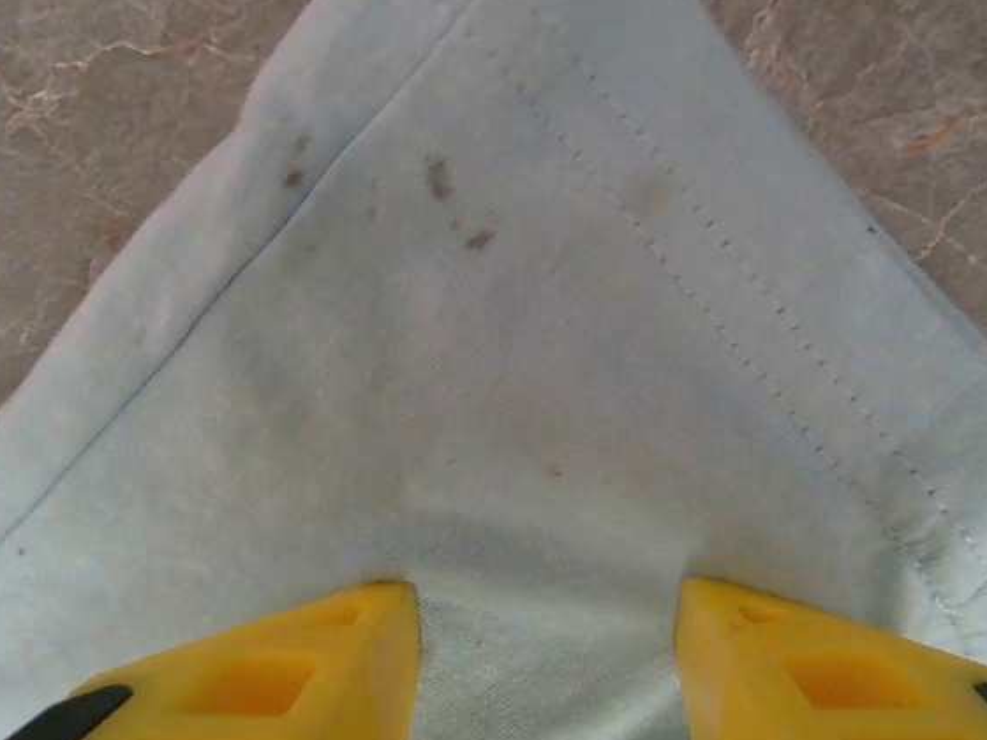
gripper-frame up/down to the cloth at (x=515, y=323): 3.9 cm up
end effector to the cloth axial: 0.8 cm
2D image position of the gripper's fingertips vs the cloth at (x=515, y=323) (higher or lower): lower
